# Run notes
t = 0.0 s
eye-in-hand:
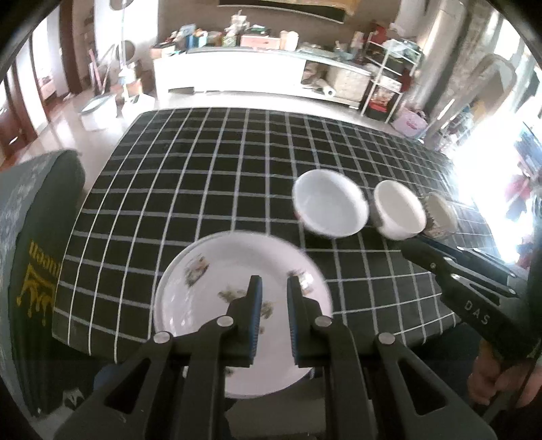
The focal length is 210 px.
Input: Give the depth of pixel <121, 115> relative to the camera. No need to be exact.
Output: Around 1.12 metres.
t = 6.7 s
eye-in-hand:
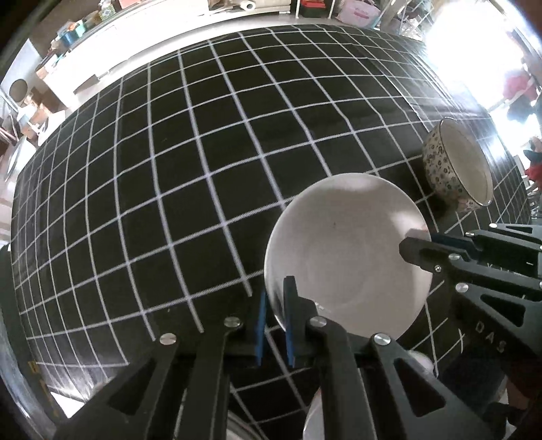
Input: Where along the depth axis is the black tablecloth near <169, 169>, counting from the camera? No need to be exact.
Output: Looks like 0.18 metres.
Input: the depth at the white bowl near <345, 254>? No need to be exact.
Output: Around 0.15 metres.
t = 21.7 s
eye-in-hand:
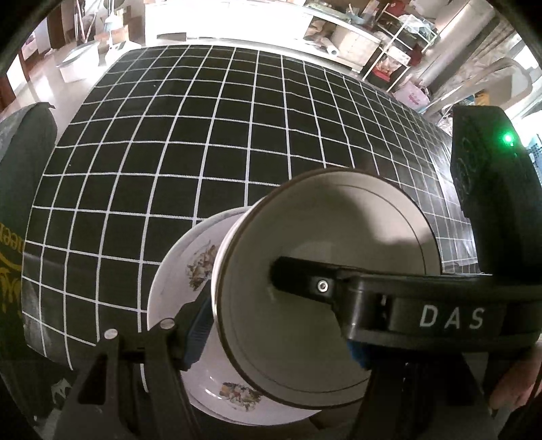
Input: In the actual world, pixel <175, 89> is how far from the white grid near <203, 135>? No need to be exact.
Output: Close to 0.11 metres.
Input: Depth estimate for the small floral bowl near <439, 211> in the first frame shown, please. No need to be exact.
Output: Close to 0.36 metres.
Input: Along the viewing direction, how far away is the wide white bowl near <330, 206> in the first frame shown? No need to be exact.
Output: About 0.33 metres.
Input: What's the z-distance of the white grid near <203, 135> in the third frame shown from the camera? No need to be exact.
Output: Depth: 0.21 metres.
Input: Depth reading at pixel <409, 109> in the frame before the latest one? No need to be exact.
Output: Roughly 0.22 metres from the viewpoint.
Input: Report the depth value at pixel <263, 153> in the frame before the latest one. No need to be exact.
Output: It's 0.19 metres away.
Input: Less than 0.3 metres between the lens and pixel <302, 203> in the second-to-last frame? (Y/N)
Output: Y
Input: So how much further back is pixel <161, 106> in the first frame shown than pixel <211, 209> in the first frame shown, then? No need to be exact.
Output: That's about 0.93 metres.
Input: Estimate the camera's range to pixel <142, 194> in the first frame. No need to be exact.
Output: Close to 0.31 metres.
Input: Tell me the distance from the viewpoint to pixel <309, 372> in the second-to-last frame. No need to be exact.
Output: Pixel <309, 372> in the second-to-last frame sits about 0.15 metres away.
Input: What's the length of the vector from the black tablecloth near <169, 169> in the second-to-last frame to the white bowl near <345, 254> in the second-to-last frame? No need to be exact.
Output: About 0.18 metres, straight-line.
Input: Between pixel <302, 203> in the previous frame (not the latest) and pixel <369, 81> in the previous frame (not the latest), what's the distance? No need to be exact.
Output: About 0.24 metres apart.
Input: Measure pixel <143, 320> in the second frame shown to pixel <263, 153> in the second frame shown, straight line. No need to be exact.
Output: 0.19 metres
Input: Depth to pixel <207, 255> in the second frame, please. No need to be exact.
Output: I'd say 0.17 metres.
